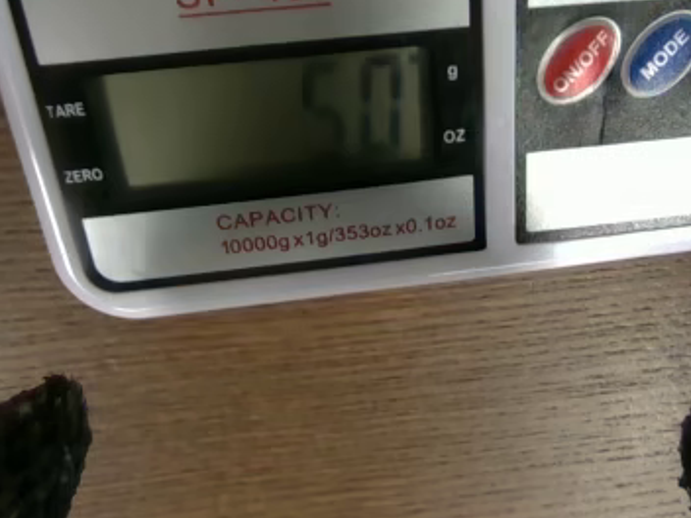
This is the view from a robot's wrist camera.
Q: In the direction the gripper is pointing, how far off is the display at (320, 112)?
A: 2.6cm from the fingertips.
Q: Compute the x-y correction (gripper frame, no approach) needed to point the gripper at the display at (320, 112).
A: It's 1.1cm left and 4.0cm up in the gripper's frame.
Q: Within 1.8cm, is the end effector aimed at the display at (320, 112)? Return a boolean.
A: false
